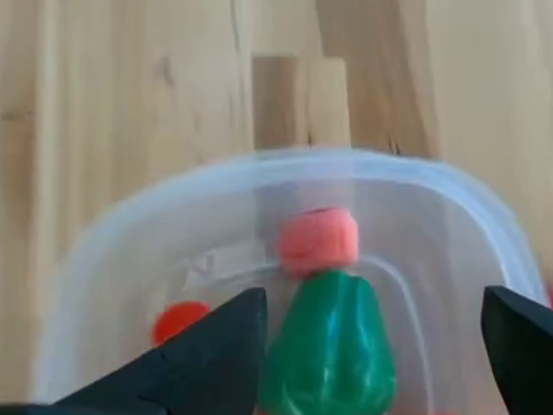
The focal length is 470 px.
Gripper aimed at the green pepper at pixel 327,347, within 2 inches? Yes.
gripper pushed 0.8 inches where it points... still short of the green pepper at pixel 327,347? Yes.
